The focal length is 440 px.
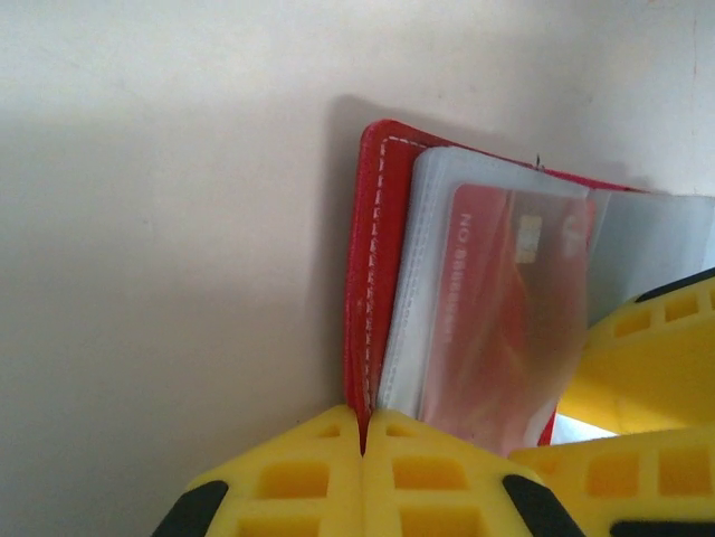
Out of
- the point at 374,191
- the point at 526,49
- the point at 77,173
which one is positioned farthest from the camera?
the point at 526,49

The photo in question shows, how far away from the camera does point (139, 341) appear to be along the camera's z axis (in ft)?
0.217

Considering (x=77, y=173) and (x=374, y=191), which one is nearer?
(x=77, y=173)

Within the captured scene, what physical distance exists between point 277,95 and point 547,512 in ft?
0.235

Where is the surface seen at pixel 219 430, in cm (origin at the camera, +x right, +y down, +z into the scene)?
(-2.4, 2.8, 7.5)

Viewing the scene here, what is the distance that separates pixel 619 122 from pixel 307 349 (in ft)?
0.381

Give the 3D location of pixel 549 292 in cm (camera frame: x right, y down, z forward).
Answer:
(4.9, 0.6, 11.2)

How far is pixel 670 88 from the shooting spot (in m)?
0.145

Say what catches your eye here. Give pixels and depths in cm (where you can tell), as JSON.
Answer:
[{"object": "clear sleeve", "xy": [419, 279]}, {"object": "table", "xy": [167, 224], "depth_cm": 6.6}, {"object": "card holder", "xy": [372, 269], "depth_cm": 8.3}]

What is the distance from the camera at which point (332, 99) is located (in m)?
0.077

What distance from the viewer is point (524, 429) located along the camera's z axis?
0.116m

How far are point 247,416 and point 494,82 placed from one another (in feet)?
0.288

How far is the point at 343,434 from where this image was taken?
3.07 inches

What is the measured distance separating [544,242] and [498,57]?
4.4cm

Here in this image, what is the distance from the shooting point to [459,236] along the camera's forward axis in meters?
0.090

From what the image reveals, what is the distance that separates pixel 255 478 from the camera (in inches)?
2.52

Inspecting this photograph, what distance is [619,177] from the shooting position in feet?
0.446

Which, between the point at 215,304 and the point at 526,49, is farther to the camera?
the point at 526,49
